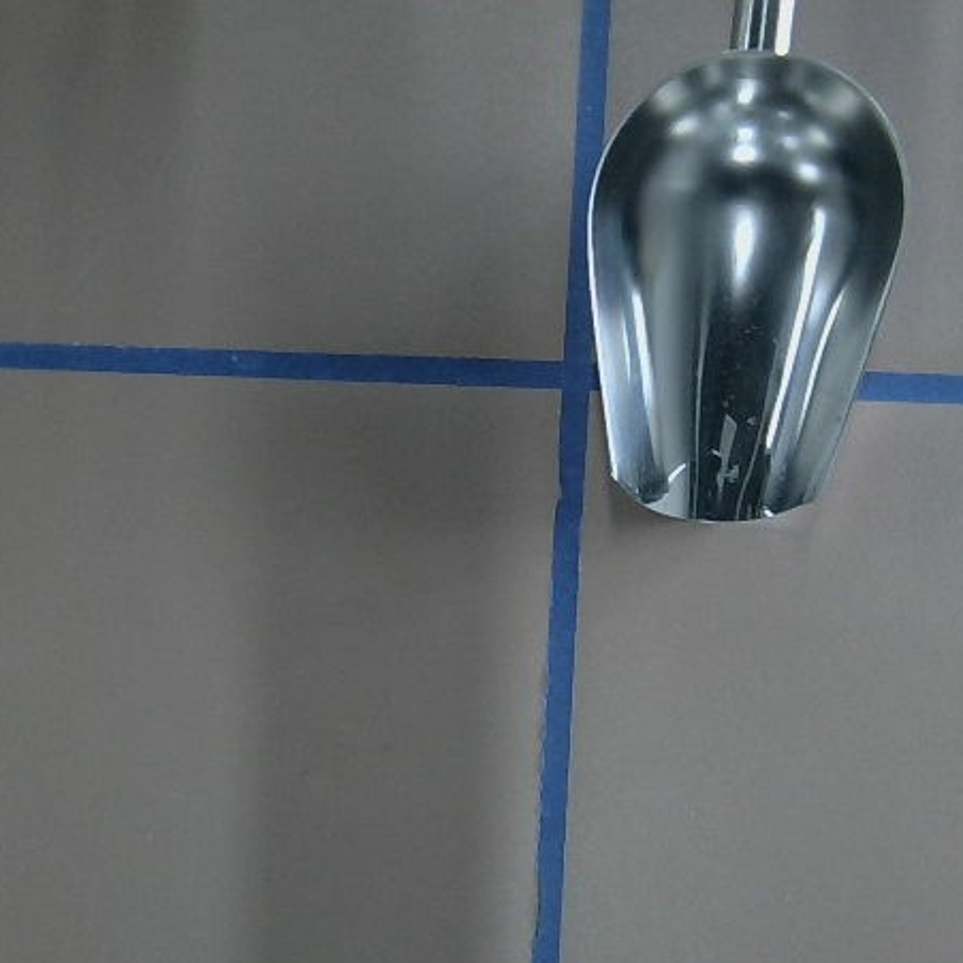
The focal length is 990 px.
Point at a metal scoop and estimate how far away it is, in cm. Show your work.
Location: (744, 278)
Edge pixels: (588, 261), (895, 261)
Size in the image = 895 - 588 = 307 px
True size ~ 9.5 cm
Distance from the camera = focal length * true size / size in the image = 990 * 9.5 / 307 = 30.6 cm
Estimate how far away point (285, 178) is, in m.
0.364
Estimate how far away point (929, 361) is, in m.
0.342
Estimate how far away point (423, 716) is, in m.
0.363
